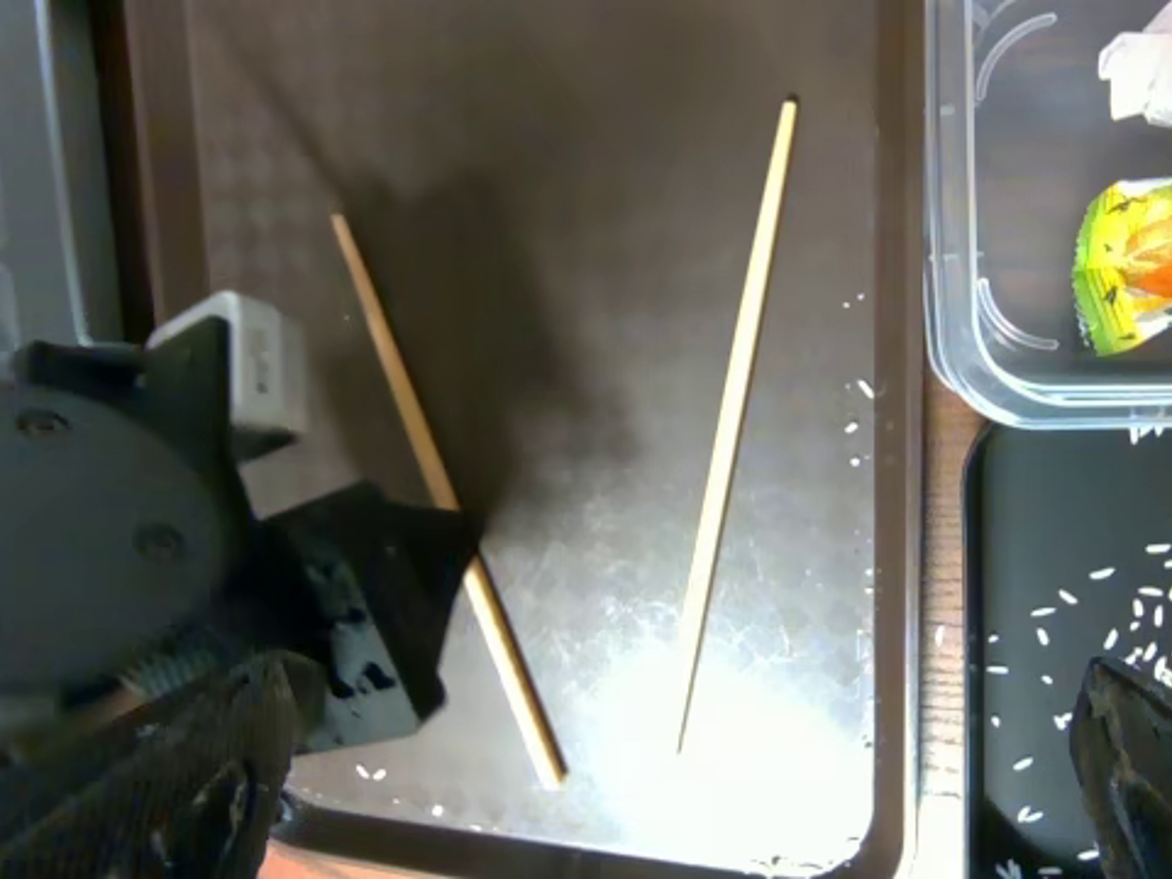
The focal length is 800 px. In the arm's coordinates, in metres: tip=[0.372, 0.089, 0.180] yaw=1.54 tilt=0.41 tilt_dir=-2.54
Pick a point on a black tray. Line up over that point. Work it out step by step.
Black tray: pixel (1077, 496)
Going straight down, the gripper lands at: (810, 485)
Error right in the image: about 0.085 m
Error up in the image: about 0.001 m
Image right, in the arm's axes = (cos(yaw), sin(yaw)) = (cos(1.54), sin(1.54)) = (0.031, 1.000)
Image up, in the arm's axes = (-sin(yaw), cos(yaw)) = (-1.000, 0.031)
Move = error right * image right + error up * image up = 0.085 * (0.031, 1.000) + 0.001 * (-1.000, 0.031) = (0.002, 0.085) m
Target = tip + move = (0.372, 0.089) + (0.002, 0.085) = (0.374, 0.174) m
Distance to move = sqrt(0.002^2 + 0.085^2) = 0.085 m
Lined up to begin with (within 0.02 m)? 0.085 >= 0.02, so no
